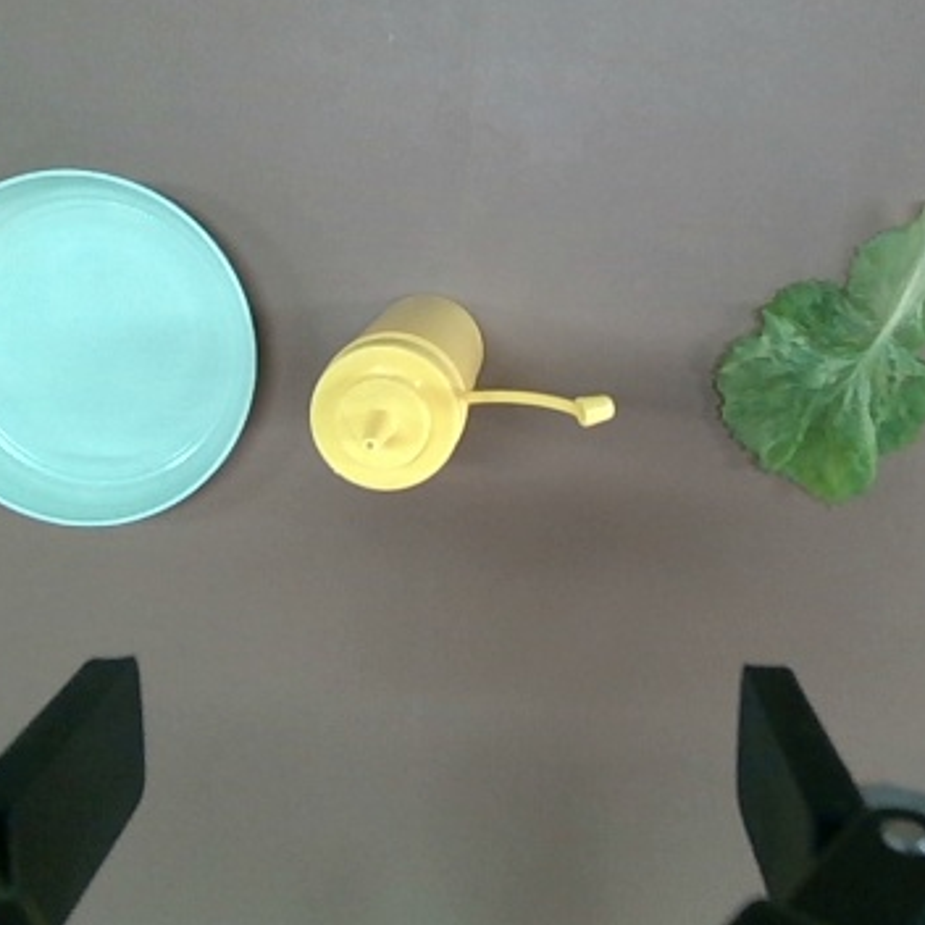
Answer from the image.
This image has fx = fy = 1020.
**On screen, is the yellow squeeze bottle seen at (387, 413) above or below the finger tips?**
above

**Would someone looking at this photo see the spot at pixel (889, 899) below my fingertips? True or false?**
true

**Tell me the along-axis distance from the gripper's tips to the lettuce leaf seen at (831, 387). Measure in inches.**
15.4in

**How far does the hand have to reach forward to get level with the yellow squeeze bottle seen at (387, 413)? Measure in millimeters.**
240mm

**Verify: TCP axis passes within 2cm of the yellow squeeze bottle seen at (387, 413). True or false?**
false

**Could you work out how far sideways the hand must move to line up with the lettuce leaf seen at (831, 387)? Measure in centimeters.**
right 18.6cm

